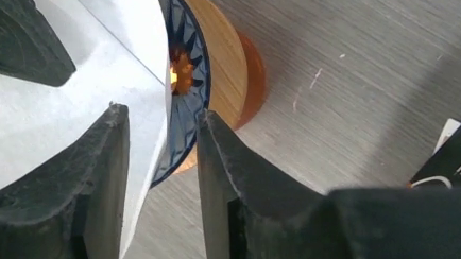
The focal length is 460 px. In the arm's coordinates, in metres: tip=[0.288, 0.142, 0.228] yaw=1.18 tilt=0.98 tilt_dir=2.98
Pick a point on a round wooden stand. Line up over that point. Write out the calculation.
Round wooden stand: at (237, 66)
Going straight down, the gripper lands at: (161, 117)
Offset right in the picture ≈ 0.012 m
Offset up in the picture ≈ 0.020 m
Picture right, in the arm's axes = (cos(yaw), sin(yaw)) = (cos(1.18), sin(1.18)) = (0.381, 0.925)
Picture up, in the arm's axes = (-sin(yaw), cos(yaw)) = (-0.925, 0.381)
Move = offset right · picture right + offset up · picture up = 0.012 · (0.381, 0.925) + 0.020 · (-0.925, 0.381) = (-0.014, 0.019) m
Target = tip + move = (0.288, 0.142) + (-0.014, 0.019) = (0.274, 0.161) m
Length of the move = √((-0.014)² + 0.019²) = 0.024 m
Lined up before moving (within 0.02 m)? 0.024 ≥ 0.02, so no
